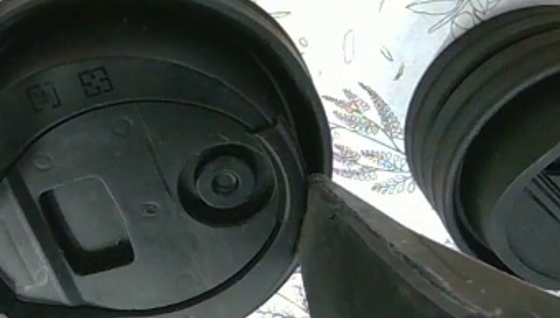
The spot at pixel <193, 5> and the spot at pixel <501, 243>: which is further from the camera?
That would be the spot at pixel <501, 243>.

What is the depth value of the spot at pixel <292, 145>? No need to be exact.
Approximately 14 centimetres.

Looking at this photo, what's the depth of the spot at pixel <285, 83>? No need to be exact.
Somewhere near 15 centimetres.

